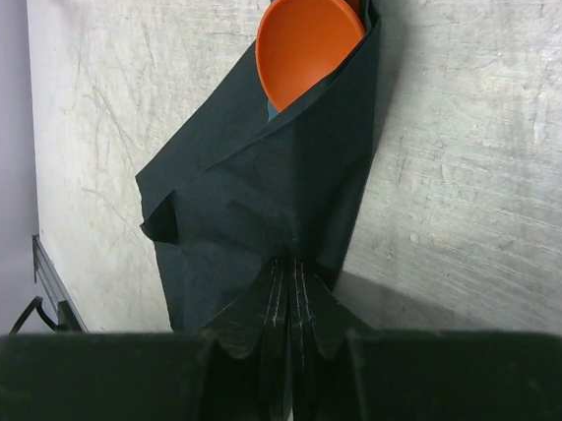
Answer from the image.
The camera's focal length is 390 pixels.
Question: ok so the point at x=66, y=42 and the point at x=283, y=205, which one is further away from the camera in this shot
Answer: The point at x=66, y=42.

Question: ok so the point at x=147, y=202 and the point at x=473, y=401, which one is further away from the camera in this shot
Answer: The point at x=147, y=202.

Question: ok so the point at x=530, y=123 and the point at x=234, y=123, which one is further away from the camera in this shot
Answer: The point at x=234, y=123.

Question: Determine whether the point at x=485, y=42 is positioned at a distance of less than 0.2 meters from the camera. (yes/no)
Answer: Yes.

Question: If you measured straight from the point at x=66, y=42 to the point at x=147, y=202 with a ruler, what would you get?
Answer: About 0.254 meters.

